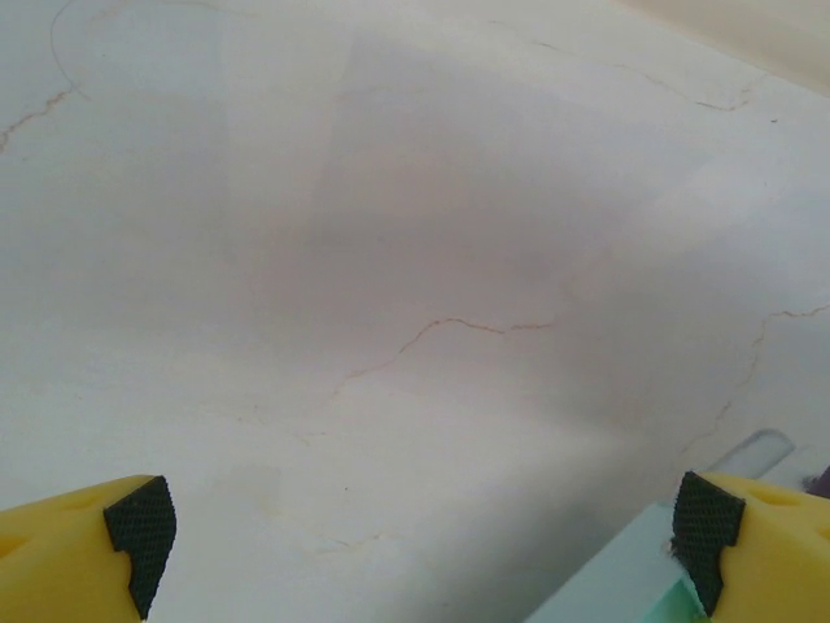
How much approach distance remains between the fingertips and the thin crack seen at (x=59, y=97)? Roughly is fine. 7 in.
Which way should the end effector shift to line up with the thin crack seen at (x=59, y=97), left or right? Left.
